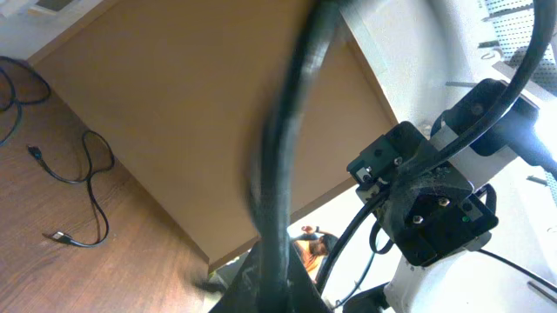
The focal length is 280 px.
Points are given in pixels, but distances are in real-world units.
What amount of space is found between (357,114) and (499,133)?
2.424 feet

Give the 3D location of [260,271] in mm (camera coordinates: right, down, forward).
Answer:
(-5, 29, 71)

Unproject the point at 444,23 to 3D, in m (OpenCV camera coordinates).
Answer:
(1.131, -0.921, 1.917)

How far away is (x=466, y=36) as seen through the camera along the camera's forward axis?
6.432 feet

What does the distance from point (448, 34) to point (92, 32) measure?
212.3 cm

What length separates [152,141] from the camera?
2.846 ft

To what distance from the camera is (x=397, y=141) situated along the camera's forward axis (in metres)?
0.232

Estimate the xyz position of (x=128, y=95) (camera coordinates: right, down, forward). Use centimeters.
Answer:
(-44.2, -18.2, 82.1)

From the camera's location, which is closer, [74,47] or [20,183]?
[20,183]

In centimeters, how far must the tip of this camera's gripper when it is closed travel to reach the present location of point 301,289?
3.2

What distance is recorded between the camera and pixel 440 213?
203 millimetres

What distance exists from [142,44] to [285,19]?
41.2cm

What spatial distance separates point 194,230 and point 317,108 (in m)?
0.584

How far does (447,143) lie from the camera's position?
8.53 inches

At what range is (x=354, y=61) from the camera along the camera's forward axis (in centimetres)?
87.1

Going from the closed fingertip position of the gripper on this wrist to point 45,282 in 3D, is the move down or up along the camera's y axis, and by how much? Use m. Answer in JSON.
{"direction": "down", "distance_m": 0.167}

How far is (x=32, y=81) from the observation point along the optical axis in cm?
72.8

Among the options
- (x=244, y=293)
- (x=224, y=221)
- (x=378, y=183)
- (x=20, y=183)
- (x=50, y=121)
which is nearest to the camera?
(x=244, y=293)

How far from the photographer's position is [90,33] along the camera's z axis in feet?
2.515

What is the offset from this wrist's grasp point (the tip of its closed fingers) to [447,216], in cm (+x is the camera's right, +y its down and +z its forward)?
(12.5, 1.0, 11.1)

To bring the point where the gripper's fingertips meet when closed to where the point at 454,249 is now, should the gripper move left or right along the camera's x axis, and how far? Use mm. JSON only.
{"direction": "right", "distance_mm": 128}

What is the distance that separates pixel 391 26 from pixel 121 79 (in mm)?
1746

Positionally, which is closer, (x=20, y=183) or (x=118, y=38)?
(x=20, y=183)

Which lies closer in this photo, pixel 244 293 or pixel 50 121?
pixel 244 293

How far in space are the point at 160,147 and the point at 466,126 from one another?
837 millimetres

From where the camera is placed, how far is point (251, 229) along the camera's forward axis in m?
0.984

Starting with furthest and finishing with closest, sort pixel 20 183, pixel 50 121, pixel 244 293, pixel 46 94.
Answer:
pixel 46 94 → pixel 50 121 → pixel 20 183 → pixel 244 293
